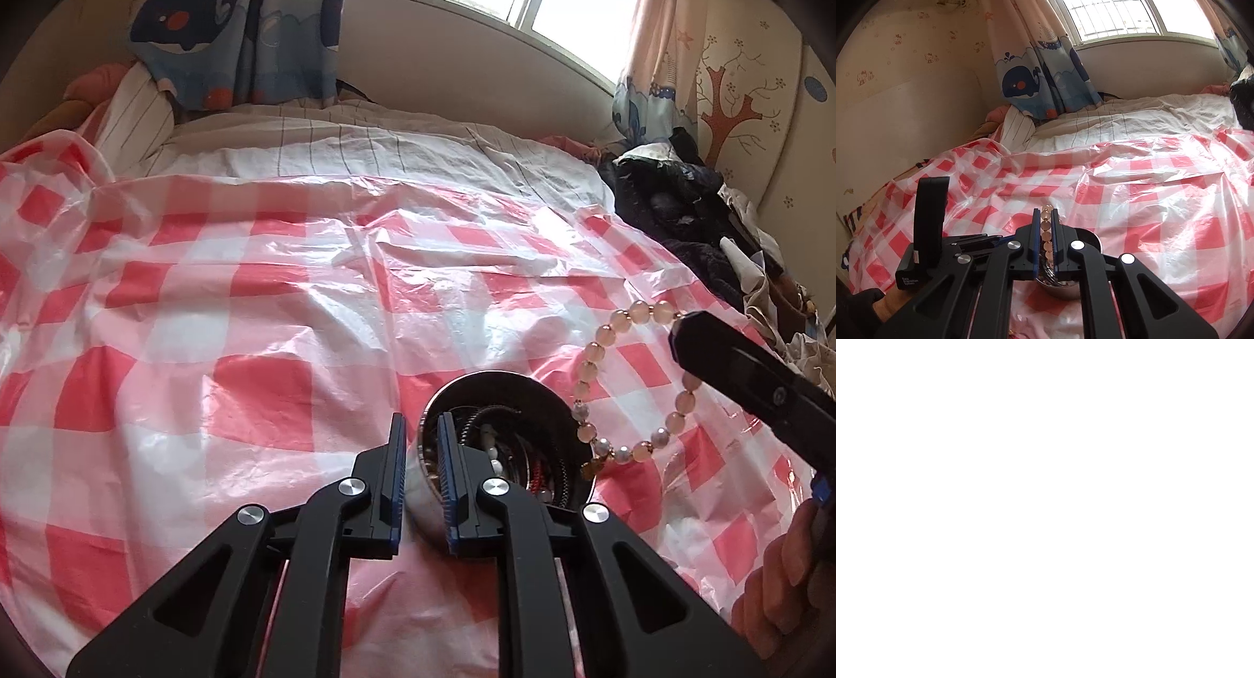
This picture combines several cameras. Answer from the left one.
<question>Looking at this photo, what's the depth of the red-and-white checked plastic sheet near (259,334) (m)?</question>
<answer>Estimated at 0.185 m.</answer>
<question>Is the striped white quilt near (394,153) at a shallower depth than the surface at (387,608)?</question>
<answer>nope</answer>
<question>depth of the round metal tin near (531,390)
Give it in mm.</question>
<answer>That's 184 mm.</answer>
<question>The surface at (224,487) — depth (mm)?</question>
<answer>The surface at (224,487) sits about 113 mm away.</answer>
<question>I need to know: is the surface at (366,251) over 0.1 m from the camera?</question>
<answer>yep</answer>
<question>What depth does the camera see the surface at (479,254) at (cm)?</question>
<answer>I'd estimate 33.4 cm.</answer>
